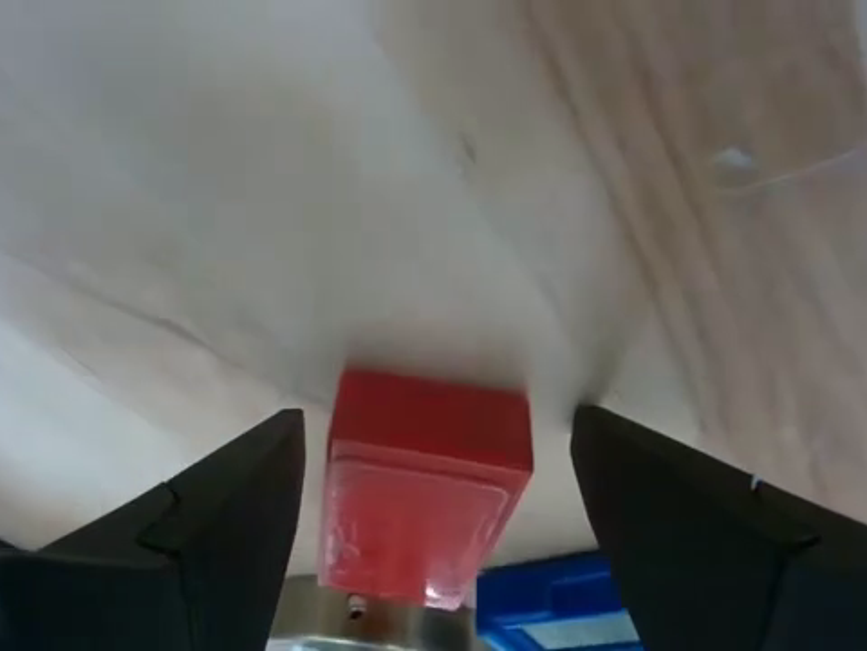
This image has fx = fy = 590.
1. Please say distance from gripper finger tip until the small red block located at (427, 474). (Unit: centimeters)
0.9 centimeters
